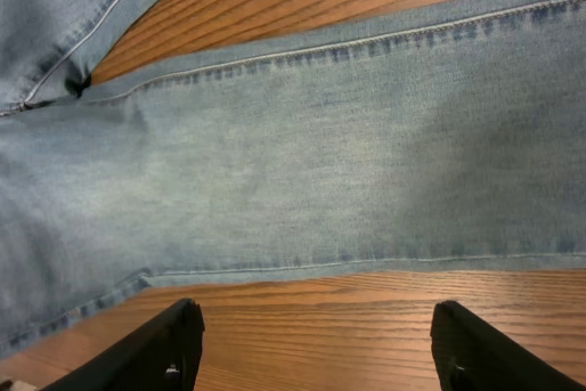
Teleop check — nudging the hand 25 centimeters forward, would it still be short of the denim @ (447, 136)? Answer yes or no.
no
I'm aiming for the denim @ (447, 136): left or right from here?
That's right.
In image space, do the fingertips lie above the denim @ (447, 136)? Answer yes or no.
No.
